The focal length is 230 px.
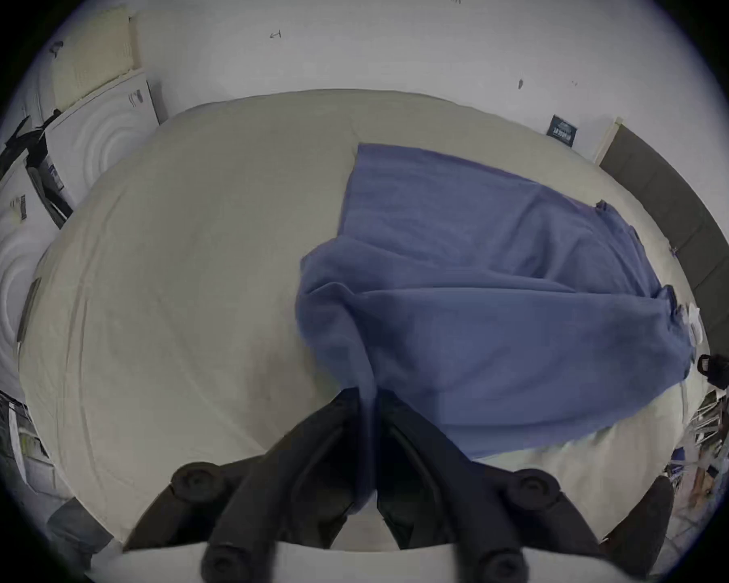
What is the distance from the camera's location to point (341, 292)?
0.152 meters

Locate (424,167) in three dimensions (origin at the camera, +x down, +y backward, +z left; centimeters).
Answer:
(-14.6, -24.0, -7.0)

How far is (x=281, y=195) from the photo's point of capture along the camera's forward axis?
0.677 feet

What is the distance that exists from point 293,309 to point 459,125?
0.534m

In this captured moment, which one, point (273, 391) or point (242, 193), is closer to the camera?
point (273, 391)

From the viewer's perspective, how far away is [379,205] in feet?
0.669

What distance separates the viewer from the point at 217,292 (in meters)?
0.148

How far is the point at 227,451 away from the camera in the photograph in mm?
96

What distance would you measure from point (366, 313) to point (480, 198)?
0.193 meters

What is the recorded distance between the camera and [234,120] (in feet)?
1.277

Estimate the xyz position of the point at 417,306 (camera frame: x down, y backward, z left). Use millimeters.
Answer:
(10, -148, -35)

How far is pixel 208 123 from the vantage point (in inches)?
16.05

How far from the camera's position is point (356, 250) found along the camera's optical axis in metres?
0.172

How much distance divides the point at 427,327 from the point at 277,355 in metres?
0.096

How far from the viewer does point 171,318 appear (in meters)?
0.134

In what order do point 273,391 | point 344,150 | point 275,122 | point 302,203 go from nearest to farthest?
point 273,391, point 302,203, point 344,150, point 275,122

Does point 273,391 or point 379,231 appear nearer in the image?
point 273,391

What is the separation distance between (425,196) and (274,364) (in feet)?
0.668

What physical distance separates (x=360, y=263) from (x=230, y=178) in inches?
8.18

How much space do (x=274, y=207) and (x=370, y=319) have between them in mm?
140

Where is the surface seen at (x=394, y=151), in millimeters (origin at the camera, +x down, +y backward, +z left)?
(-177, -254, -36)

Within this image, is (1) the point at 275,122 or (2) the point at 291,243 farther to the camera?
(1) the point at 275,122

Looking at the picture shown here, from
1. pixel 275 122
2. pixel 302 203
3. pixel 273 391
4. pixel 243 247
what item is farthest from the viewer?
pixel 275 122
